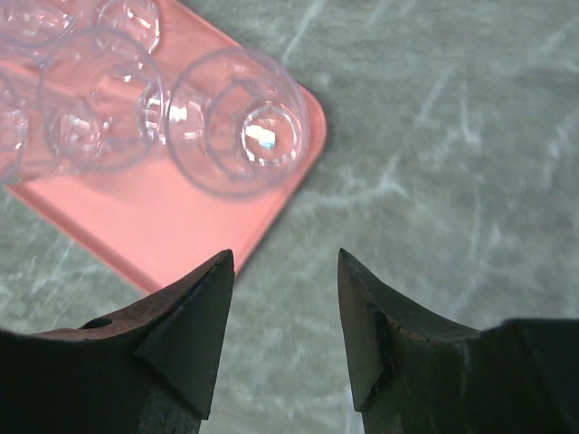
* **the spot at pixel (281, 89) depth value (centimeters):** 28
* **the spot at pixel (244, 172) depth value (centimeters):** 29
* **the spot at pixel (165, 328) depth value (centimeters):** 7
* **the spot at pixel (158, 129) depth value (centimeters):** 30
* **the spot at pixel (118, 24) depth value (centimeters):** 29
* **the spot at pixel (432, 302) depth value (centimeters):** 29
